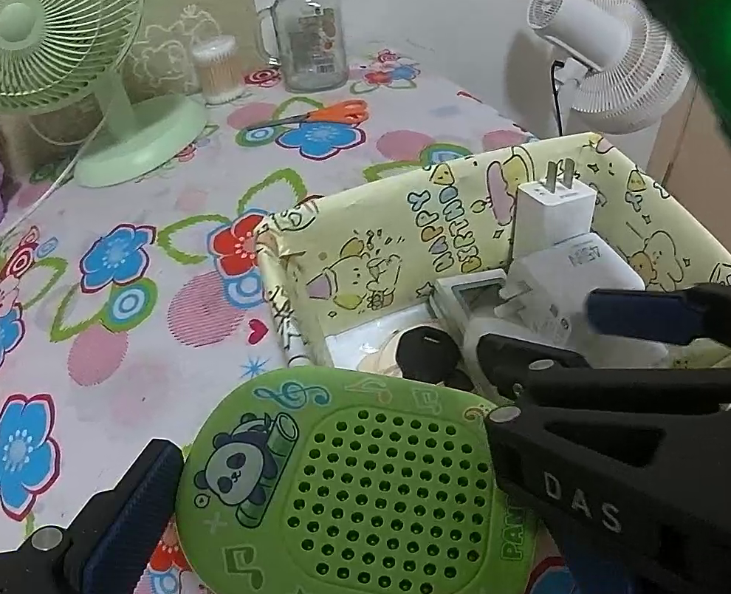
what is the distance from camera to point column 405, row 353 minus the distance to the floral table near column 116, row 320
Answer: -6.8 centimeters
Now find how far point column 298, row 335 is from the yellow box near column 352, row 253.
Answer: 7.1 centimeters
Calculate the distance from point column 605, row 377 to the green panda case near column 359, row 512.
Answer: 6.5 centimeters
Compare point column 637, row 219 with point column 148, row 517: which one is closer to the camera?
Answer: point column 148, row 517
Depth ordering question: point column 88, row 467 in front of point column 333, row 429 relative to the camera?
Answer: no
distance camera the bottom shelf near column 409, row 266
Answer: The camera can't see the bottom shelf from here.
